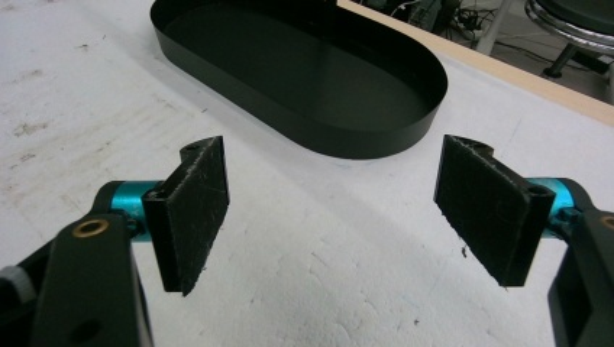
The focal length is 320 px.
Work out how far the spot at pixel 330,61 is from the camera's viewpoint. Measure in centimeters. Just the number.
31.1

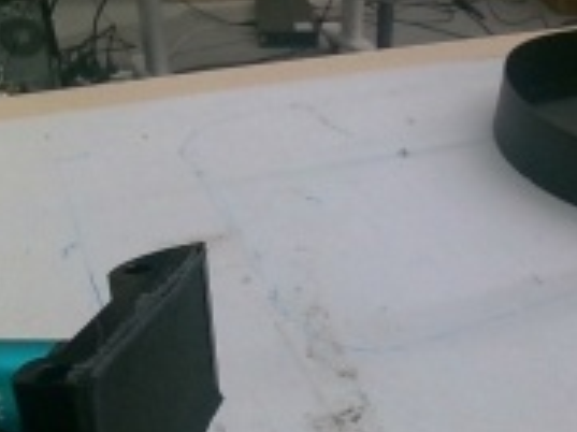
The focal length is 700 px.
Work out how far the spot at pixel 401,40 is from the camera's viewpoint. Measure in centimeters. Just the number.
226.6

